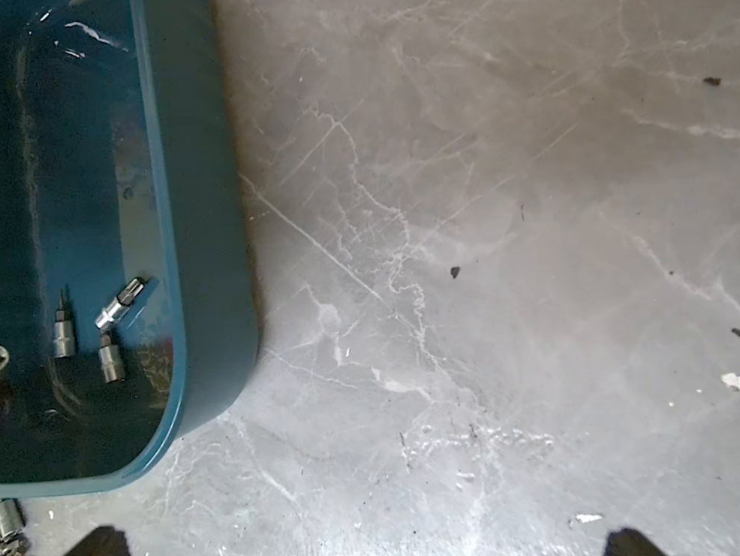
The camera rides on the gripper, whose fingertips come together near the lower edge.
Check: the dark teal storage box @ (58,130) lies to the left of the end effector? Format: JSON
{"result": true}
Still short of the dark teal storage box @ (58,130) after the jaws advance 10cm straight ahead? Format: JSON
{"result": true}
